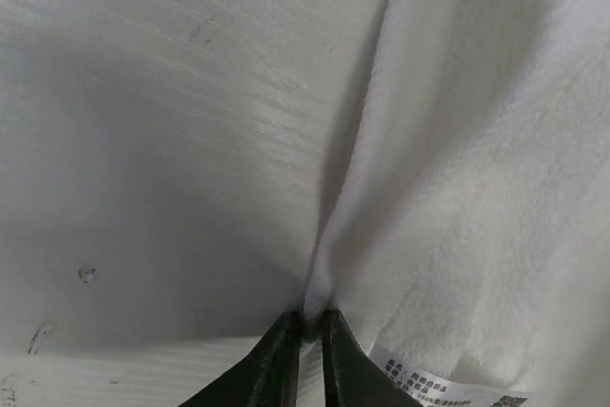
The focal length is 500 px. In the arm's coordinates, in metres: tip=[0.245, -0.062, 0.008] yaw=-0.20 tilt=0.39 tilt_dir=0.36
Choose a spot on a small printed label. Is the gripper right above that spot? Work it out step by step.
Small printed label: pixel (460, 402)
Going straight down, the gripper lands at: (311, 315)
Error right in the image: about 0.051 m
Error up in the image: about -0.048 m
Image right, in the arm's axes = (cos(yaw), sin(yaw)) = (cos(-0.20), sin(-0.20)) = (0.980, -0.199)
Image up, in the arm's axes = (-sin(yaw), cos(yaw)) = (0.199, 0.980)
Move = error right * image right + error up * image up = 0.051 * (0.980, -0.199) + (-0.048) * (0.199, 0.980) = (0.040, -0.057) m
New position = tip + move = (0.245, -0.062) + (0.040, -0.057) = (0.285, -0.119) m
Distance to move = sqrt(0.040^2 + (-0.057)^2) = 0.070 m
Lined up (within 0.02 m)? 0.070 >= 0.02, so no
